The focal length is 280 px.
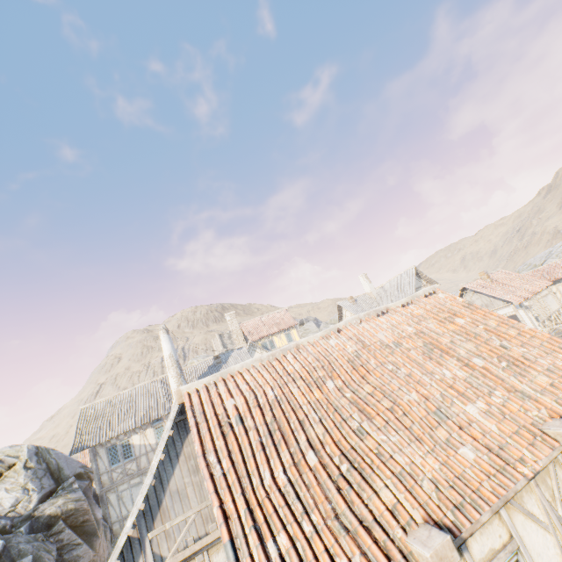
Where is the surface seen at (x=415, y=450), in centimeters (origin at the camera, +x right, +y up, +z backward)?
(211, -265, -439)

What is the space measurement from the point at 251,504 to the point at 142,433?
2005 centimetres

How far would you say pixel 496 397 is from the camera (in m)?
5.09

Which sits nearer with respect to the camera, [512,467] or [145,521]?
[512,467]

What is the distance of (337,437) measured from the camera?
15.5 ft

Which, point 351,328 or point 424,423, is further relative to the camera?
point 351,328

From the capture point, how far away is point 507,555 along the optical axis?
3535 millimetres

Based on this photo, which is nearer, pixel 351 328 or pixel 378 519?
pixel 378 519

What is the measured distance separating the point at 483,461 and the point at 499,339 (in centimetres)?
334

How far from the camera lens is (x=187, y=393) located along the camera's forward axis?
5.88m

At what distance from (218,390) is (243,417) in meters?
0.92

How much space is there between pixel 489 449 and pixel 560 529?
43.4 inches

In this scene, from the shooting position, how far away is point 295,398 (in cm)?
553

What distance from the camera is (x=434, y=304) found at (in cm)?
796

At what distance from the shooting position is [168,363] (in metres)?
21.3

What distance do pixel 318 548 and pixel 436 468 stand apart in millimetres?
2038

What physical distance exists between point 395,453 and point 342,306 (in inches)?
1174

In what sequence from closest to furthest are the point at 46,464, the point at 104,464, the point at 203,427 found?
the point at 203,427 → the point at 46,464 → the point at 104,464

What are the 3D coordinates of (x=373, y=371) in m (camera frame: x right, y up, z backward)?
(1.95, -1.92, -5.93)

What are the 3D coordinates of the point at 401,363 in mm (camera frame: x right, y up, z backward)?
(2603, -1770, -6059)

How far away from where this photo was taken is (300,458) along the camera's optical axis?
14.6 feet

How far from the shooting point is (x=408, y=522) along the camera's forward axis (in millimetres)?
3613

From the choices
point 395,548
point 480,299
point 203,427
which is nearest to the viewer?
point 395,548
